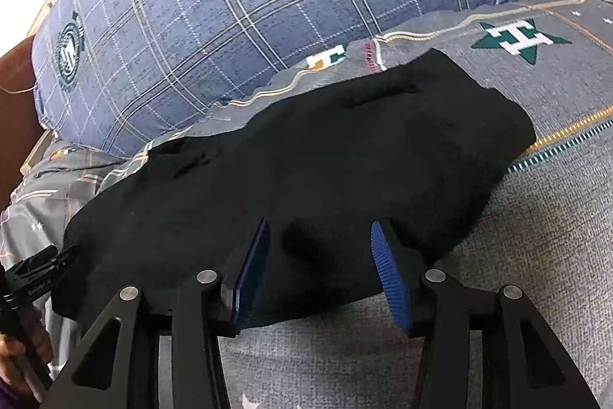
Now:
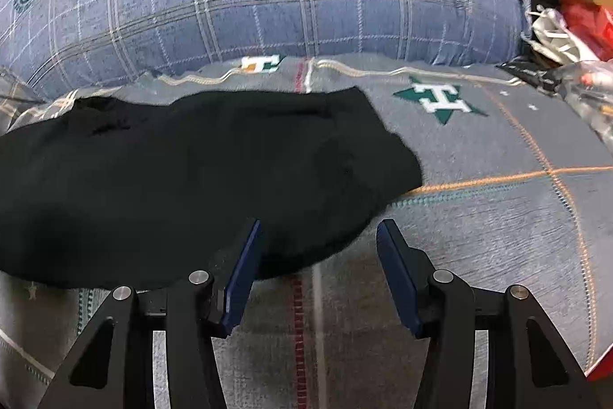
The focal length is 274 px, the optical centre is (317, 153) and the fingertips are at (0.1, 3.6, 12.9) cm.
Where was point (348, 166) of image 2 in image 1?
[448, 138]
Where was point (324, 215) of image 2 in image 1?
[437, 197]
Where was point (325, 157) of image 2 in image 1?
[419, 134]
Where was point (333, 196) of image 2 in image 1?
[440, 174]
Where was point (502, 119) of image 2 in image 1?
[586, 41]
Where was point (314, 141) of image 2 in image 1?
[403, 120]
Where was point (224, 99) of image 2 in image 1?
[298, 103]
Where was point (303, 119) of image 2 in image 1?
[385, 99]
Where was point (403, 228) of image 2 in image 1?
[526, 195]
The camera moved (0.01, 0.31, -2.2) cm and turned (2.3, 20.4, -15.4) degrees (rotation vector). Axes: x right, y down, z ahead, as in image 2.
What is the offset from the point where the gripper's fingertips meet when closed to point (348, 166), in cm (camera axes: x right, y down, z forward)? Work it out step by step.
Same point in image 1: (448, 138)
Lens distortion: small
Without the rotation = (448, 138) rotated by (-2.3, -20.4, 15.4) degrees = (341, 170)
Parallax in x = 341 − 348 = -7 px, too small to triangulate
Depth ≈ 17.1 cm
Right of the camera = (x − centre x) × depth ÷ focal length = (348 − 317) × 17.1 ÷ 274 = 1.9 cm
Down from the camera = (y − centre y) × depth ÷ focal length = (166 − 153) × 17.1 ÷ 274 = 0.8 cm
From the fingertips = (right, down, depth) − fingertips = (1.9, 0.8, 17.1) − (0.1, 3.6, 12.9) = (1.8, -2.8, 4.2) cm
Is that point where the fingertips would close? no
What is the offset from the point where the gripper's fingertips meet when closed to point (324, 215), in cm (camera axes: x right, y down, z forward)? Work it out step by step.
Same point in image 1: (437, 197)
Lens distortion: too large to triangulate
Depth ≈ 15.4 cm
Right of the camera = (x − centre x) × depth ÷ focal length = (324 − 317) × 15.4 ÷ 274 = 0.4 cm
Down from the camera = (y − centre y) × depth ÷ focal length = (215 − 153) × 15.4 ÷ 274 = 3.5 cm
From the fingertips = (right, down, depth) − fingertips = (0.4, 3.5, 15.4) − (0.1, 3.6, 12.9) = (0.3, -0.1, 2.5) cm
Is that point where the fingertips would close? no
